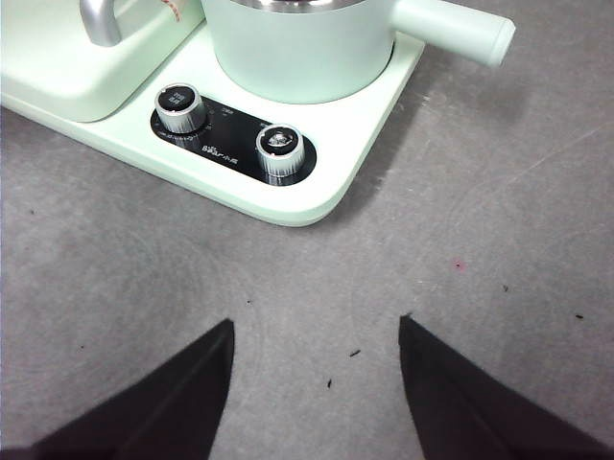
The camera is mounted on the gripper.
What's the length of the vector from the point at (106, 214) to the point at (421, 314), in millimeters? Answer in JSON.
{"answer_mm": 264}

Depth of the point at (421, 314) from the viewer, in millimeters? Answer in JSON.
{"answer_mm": 315}

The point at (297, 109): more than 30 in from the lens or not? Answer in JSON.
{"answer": false}

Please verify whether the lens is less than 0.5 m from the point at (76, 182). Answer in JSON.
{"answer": true}

